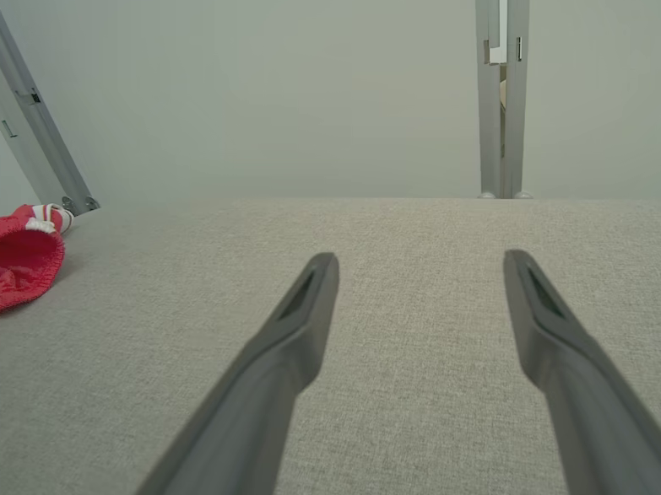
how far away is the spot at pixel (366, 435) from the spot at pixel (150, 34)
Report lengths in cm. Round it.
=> 87 cm
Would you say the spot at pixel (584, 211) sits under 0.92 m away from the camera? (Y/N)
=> Y
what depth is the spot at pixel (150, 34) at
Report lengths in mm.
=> 840 mm
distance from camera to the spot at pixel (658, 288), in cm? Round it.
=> 26 cm
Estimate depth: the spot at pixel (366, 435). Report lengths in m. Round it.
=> 0.23 m
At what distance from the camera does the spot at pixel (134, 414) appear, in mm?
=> 286 mm
